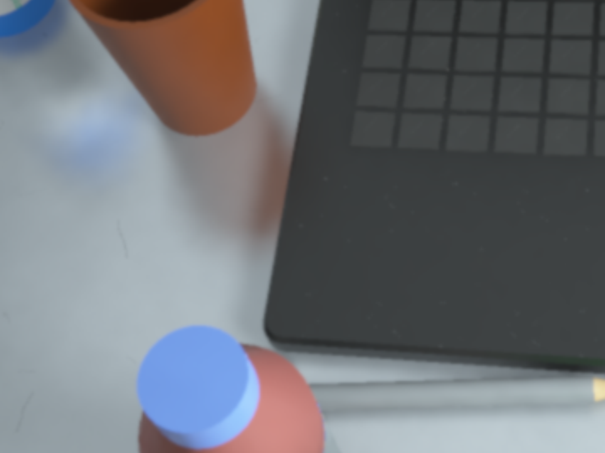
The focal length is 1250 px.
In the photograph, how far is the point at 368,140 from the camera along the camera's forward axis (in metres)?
0.49

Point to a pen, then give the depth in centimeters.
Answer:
(466,393), 44.1 centimeters

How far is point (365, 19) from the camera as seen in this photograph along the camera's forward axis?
524 millimetres

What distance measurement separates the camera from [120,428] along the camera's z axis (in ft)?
1.54

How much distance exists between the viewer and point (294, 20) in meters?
0.55

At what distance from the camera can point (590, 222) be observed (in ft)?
1.51

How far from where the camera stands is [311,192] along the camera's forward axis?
1.604 ft

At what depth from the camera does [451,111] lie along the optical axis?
1.625 feet
